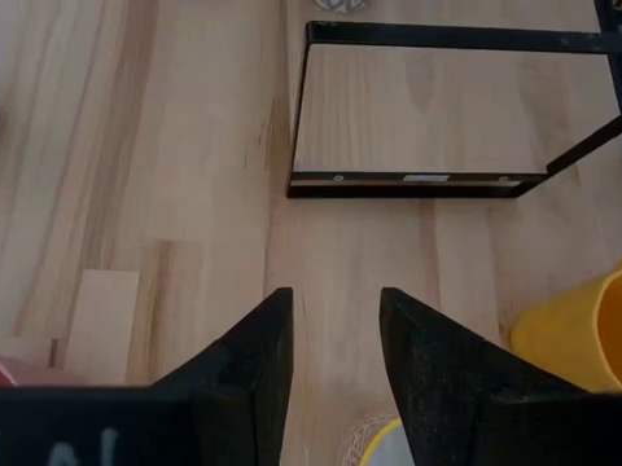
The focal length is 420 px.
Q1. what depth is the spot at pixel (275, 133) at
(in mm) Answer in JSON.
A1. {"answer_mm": 361}

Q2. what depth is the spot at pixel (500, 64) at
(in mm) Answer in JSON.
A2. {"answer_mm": 354}

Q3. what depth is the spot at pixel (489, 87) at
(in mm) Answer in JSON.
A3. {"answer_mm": 346}

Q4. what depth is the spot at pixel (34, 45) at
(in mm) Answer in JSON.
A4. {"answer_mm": 361}

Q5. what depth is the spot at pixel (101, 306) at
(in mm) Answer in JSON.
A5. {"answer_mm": 301}

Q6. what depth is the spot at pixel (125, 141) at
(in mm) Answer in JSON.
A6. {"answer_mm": 343}

